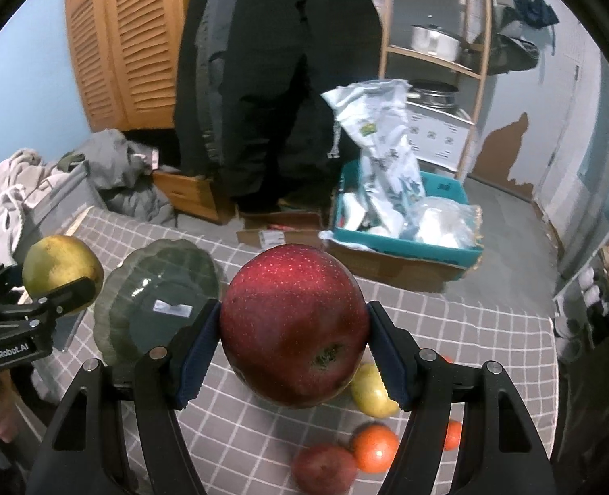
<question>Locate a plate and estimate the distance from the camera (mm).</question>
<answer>x=142, y=303, 359 mm</answer>
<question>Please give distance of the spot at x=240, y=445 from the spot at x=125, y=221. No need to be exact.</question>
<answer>~498 mm</answer>
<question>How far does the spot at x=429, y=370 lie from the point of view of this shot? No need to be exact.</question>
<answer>About 64 mm from the camera.</answer>
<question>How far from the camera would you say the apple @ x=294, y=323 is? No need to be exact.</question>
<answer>I'd estimate 82 mm.</answer>
